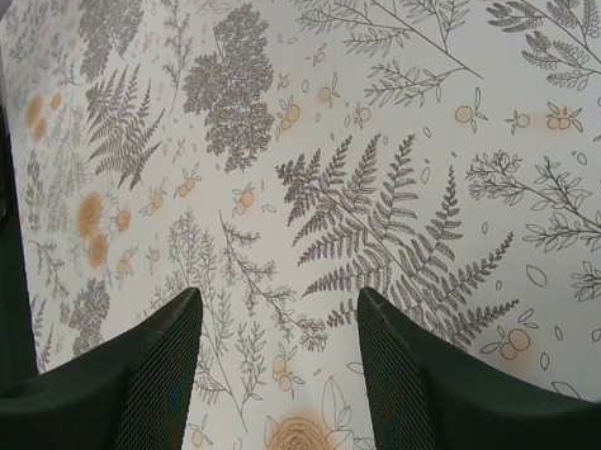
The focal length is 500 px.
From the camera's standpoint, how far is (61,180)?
0.48m

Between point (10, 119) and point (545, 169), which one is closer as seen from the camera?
point (545, 169)

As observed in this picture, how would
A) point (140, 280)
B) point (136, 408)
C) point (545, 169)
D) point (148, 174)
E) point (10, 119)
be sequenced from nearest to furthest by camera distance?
point (136, 408), point (545, 169), point (140, 280), point (148, 174), point (10, 119)

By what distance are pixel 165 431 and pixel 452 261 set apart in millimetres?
160

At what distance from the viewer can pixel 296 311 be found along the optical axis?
27.3 cm

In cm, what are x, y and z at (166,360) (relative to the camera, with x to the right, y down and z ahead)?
(-2.8, 2.8, 10.2)

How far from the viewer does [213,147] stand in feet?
1.14

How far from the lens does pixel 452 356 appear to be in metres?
0.09

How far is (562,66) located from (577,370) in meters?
0.13

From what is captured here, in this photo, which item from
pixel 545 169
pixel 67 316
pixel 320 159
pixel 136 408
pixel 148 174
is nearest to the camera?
pixel 136 408

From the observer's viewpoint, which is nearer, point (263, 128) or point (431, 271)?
point (431, 271)

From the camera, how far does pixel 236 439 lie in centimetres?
27.8

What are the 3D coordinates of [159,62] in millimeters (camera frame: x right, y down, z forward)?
(-119, -136, 416)

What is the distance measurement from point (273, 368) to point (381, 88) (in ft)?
0.54

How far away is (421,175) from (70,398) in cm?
20.6

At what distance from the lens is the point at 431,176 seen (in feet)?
0.80

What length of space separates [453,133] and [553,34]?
58mm

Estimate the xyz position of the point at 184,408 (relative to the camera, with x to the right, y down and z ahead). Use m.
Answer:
(-0.029, 0.045, 0.121)

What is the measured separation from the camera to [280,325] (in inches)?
10.91

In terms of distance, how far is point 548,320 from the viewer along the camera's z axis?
0.20 meters

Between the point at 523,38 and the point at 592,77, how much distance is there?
0.124ft

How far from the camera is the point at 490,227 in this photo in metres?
0.22

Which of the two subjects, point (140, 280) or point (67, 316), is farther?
point (67, 316)
